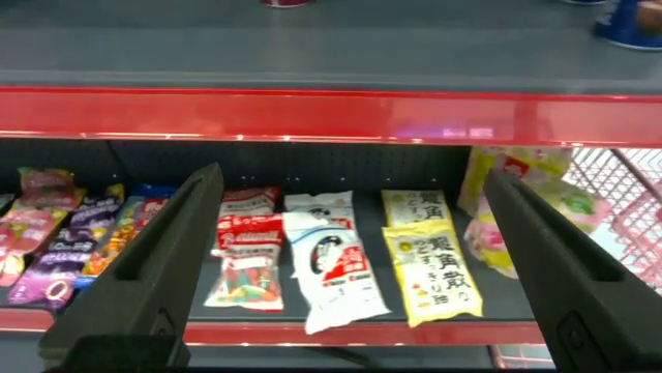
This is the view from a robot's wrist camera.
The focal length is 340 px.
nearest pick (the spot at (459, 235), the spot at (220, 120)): the spot at (220, 120)
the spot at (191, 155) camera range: 0.586 m
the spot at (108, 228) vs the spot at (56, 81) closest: the spot at (56, 81)
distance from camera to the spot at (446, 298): 0.481 m
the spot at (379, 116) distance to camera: 0.233 m
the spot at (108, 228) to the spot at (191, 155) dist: 0.175 m
